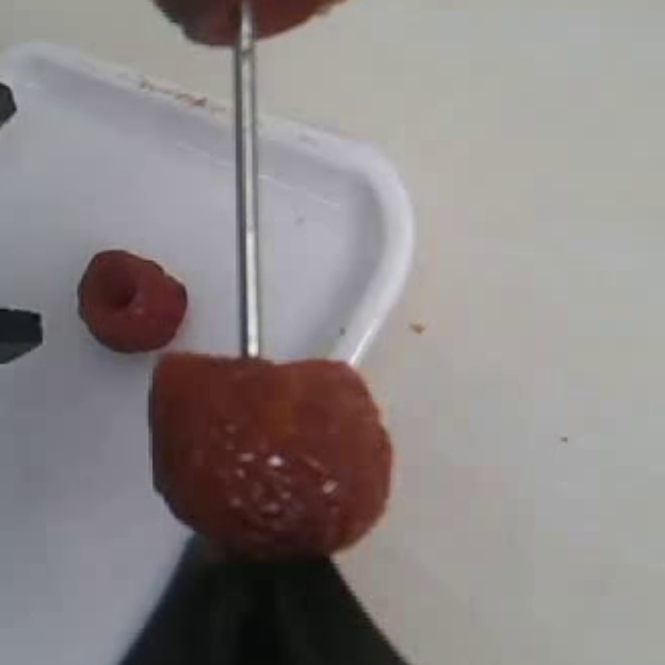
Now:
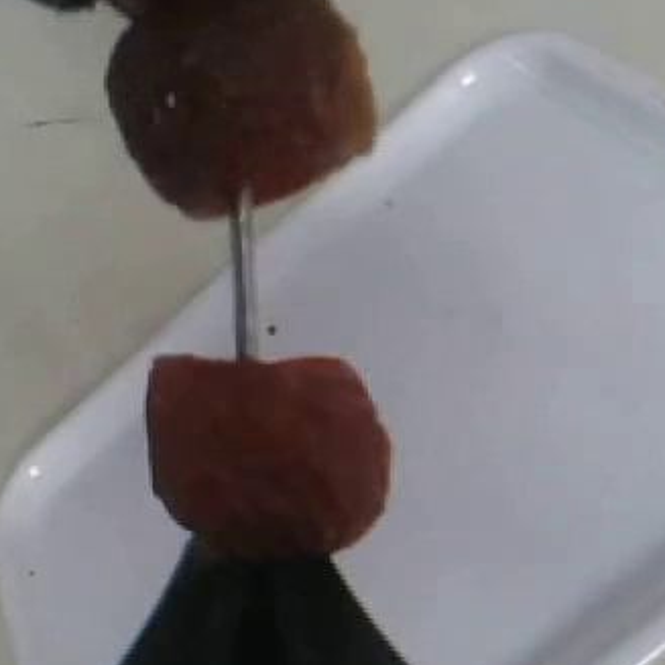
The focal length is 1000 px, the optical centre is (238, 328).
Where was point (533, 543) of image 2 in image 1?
[120, 530]
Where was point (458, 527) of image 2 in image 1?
[57, 539]
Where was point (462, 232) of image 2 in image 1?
[7, 254]
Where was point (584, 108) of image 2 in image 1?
[81, 106]
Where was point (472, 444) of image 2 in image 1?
[54, 455]
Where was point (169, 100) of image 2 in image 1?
moved
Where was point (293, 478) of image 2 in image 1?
moved
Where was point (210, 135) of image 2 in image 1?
moved
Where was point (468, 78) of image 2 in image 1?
out of view
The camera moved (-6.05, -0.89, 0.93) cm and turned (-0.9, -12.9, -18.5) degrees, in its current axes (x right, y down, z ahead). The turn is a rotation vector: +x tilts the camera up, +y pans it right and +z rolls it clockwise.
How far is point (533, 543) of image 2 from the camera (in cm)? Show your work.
In image 1: (120, 530)
Lens distortion: small
Without the rotation = (120, 530) rotated by (0.9, 12.9, 18.5) degrees = (287, 501)
Disparity in x = 287 − 533 = -246 px
Pixels from centre = 287 − 238 = 49 px
Depth = (focal length × move right − pixels from centre × move ahead) / disparity = (1000 × (-6.05) − 49 × 0.93) / (-246) = (-6050 − 45.57) / (-246) = -6095.57 / (-246) = 24.8 cm
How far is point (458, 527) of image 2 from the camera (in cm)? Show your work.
In image 1: (57, 539)
Lens distortion: small
Without the rotation = (57, 539) rotated by (0.9, 12.9, 18.5) degrees = (227, 487)
Disparity in x = 227 − 458 = -231 px
Pixels from centre = 227 − 238 = -11 px
Depth = (focal length × move right − pixels from centre × move ahead) / disparity = (1000 × (-6.05) − (-11) × 0.93) / (-231) = (-6050 − (-10.23)) / (-231) = -6039.77 / (-231) = 26.1 cm
